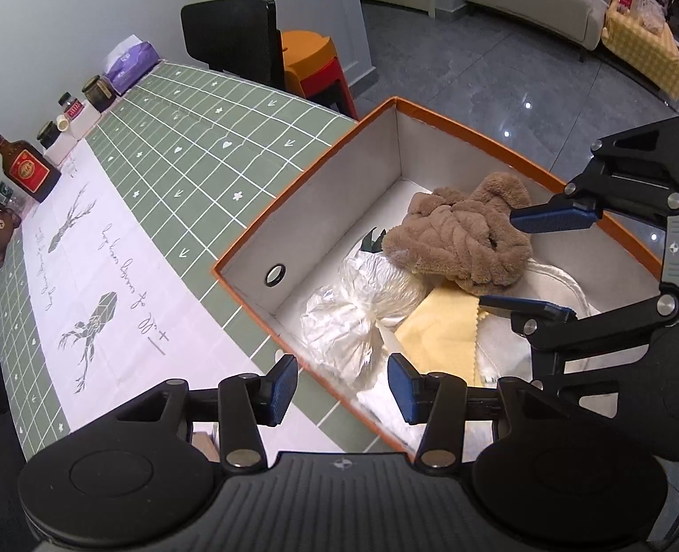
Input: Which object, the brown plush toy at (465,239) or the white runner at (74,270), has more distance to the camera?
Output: white runner
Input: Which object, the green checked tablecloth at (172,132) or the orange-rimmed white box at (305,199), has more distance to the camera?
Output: green checked tablecloth
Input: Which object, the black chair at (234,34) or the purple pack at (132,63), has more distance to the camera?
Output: purple pack
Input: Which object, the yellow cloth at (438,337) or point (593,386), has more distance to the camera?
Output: yellow cloth at (438,337)
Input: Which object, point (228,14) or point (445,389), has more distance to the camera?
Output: point (228,14)
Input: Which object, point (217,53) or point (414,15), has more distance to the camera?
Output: point (414,15)
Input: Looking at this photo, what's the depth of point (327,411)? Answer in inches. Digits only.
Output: 11.0
